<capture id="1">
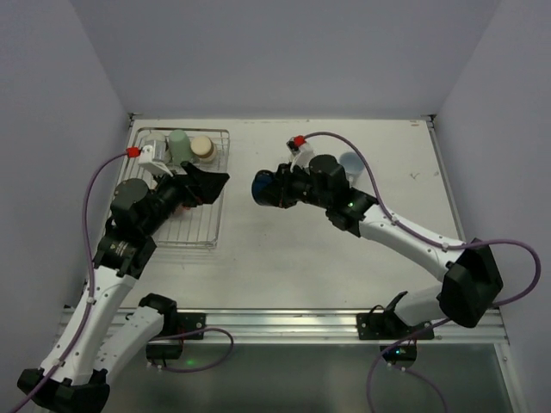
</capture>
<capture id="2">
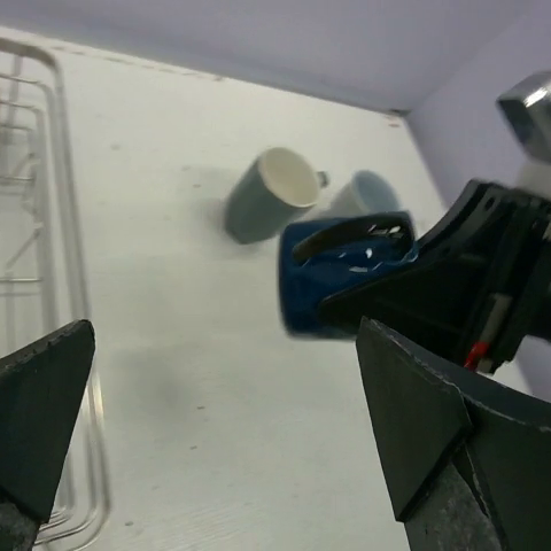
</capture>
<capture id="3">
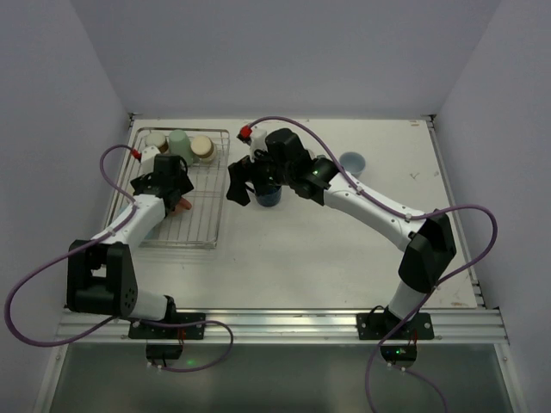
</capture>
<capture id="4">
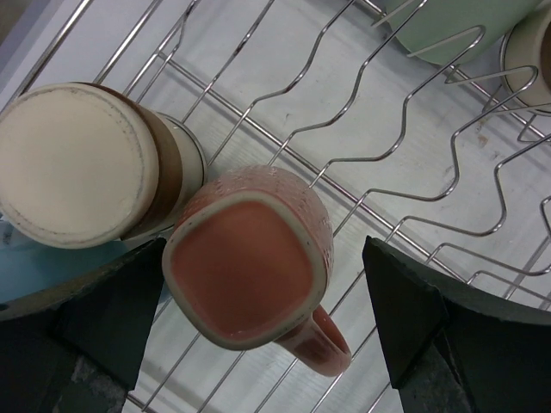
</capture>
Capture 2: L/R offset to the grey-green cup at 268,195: right: 3 cm
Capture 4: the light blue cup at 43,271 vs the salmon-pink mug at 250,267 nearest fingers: the salmon-pink mug
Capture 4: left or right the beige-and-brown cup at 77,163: left
